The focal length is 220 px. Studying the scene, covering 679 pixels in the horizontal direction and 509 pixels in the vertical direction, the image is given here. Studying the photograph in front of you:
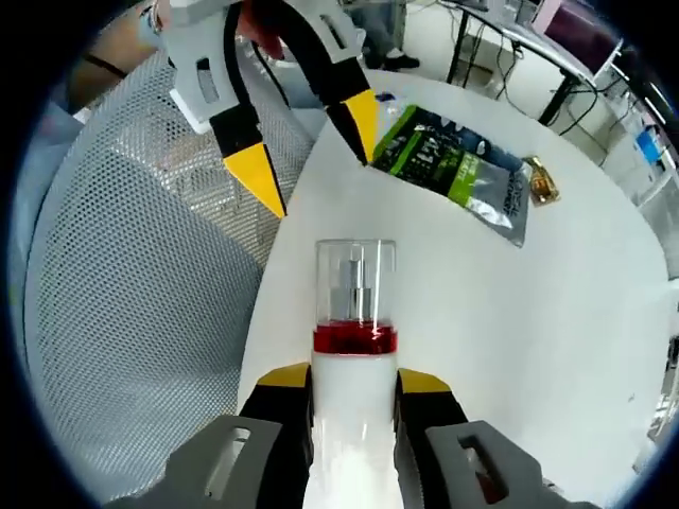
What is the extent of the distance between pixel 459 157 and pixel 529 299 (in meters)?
0.145

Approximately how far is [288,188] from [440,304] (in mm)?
156

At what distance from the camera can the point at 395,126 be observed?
194 mm

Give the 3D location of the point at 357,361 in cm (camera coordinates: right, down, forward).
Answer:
(0.1, 3.9, 8.7)

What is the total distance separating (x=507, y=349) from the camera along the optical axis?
0.445ft

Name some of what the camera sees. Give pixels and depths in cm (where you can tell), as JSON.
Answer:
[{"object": "small gold wrapper", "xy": [544, 187]}, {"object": "bottle", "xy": [355, 306], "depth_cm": 9.3}, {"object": "cap", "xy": [357, 284], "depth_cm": 9.4}]

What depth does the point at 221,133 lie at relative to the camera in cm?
7.8

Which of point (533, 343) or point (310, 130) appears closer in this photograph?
point (533, 343)

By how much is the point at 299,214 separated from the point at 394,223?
0.241 ft

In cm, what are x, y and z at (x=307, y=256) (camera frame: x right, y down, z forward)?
(-3.4, -0.7, 16.0)

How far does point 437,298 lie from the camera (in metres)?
0.149

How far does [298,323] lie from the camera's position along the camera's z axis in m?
0.147

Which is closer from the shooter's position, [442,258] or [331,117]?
[331,117]

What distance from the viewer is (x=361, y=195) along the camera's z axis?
0.172 metres

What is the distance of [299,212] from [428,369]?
0.493 feet

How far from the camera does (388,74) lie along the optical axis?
23.2 centimetres

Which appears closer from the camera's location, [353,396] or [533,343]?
[353,396]

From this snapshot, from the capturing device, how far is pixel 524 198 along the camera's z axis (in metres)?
0.168
